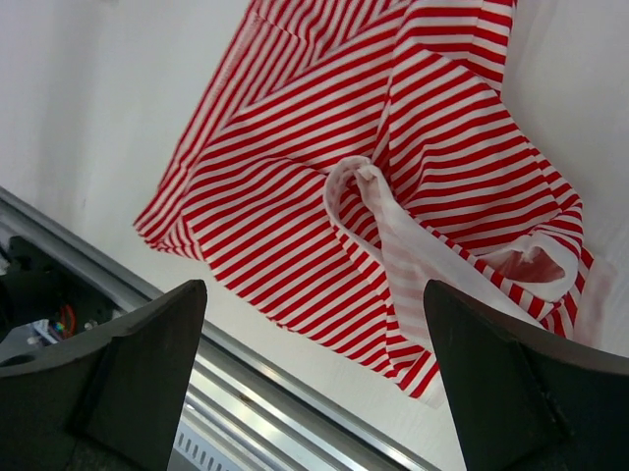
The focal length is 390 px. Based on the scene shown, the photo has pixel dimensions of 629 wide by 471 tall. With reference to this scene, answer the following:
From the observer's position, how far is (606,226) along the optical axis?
0.757 ft

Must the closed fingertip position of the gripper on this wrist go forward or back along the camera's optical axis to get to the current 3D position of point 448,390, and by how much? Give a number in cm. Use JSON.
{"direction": "back", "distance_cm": 2.4}

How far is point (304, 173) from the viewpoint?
28.0 centimetres

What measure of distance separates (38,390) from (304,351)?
0.29 meters

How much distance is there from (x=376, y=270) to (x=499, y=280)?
0.08 metres

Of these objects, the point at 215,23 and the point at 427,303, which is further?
the point at 215,23

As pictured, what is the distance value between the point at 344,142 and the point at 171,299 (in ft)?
0.62

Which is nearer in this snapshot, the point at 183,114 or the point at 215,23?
the point at 215,23

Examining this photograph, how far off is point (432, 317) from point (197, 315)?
0.09m

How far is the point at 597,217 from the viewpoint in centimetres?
23.2

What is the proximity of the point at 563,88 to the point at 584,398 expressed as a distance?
232 millimetres

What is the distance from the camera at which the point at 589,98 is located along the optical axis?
22.6 cm

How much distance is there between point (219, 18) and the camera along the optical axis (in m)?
0.33

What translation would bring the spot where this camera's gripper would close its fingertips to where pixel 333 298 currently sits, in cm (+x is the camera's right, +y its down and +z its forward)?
(1.2, 2.2, 12.2)

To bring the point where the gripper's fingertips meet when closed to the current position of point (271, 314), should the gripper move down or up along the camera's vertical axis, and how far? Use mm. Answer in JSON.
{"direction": "down", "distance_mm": 34}

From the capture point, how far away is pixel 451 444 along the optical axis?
291mm

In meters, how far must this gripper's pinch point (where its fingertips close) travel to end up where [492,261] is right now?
0.10

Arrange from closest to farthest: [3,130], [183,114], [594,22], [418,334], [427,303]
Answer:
[427,303] < [418,334] < [594,22] < [183,114] < [3,130]

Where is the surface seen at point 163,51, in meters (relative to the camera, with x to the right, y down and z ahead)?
(-0.147, -0.179, 0.362)

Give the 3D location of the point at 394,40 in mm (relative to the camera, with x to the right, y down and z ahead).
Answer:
(49, -129, 248)

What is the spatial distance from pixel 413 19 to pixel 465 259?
0.14m

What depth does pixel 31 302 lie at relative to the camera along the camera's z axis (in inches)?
17.10

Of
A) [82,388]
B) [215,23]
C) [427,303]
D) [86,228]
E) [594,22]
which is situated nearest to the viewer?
[82,388]

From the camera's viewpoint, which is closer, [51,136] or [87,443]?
[87,443]

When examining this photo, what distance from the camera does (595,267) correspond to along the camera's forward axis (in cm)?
21.3

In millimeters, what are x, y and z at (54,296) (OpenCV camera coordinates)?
(-317, 69, 457)

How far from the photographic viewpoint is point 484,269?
0.19 meters
